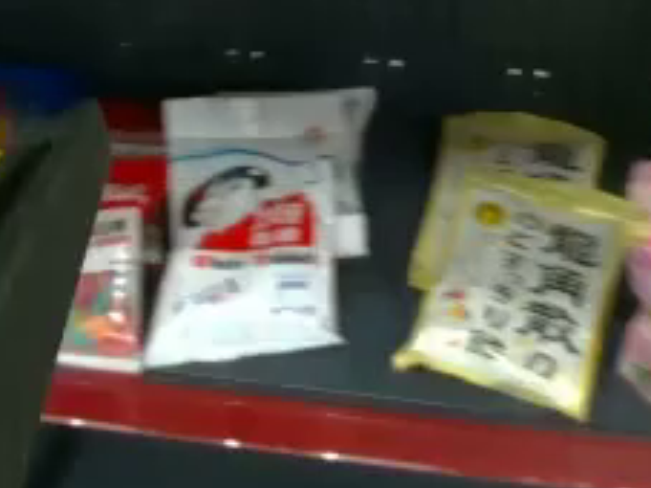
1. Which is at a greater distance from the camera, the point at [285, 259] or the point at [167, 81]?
point at [167, 81]
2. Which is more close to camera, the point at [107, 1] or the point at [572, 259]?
point at [572, 259]
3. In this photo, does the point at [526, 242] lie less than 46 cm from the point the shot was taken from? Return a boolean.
False
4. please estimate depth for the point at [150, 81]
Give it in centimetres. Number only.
88.3
